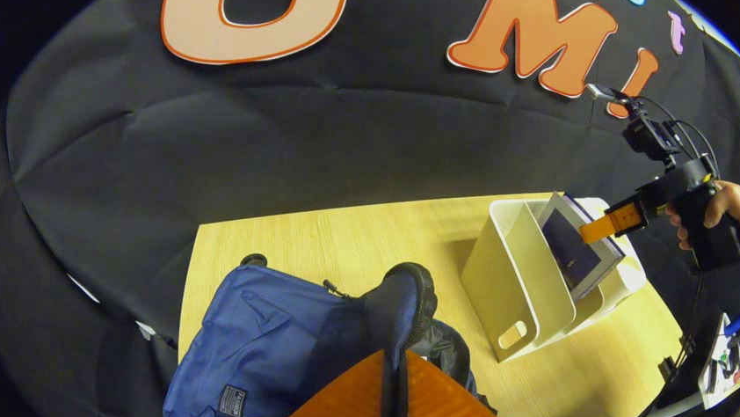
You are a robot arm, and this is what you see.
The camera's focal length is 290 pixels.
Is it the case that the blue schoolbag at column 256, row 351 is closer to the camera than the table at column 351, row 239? Yes
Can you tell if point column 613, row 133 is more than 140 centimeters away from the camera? No
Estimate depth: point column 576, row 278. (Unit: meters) 0.344 meters
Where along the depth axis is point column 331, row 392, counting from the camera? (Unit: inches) 3.5 inches
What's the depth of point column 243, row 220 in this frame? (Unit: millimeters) 618 millimeters
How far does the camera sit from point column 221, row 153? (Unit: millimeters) 466 millimeters
